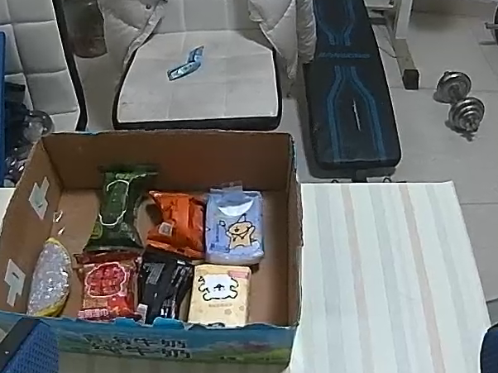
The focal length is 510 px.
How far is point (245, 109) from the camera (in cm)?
127.2
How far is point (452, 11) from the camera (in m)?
2.32
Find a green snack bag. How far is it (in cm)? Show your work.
Pixel: (126, 180)
Edges: (113, 249), (129, 165)
Size in the image = sqrt((129 - 113)**2 + (249 - 165)**2) = 86 px
Real size ~ 11.2 cm
Distance = focal length * real size / size in the image = 510 * 11.2 / 86 = 66.4 cm
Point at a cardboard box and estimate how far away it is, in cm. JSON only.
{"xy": [57, 192], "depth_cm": 67.2}
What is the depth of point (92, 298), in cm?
54.4
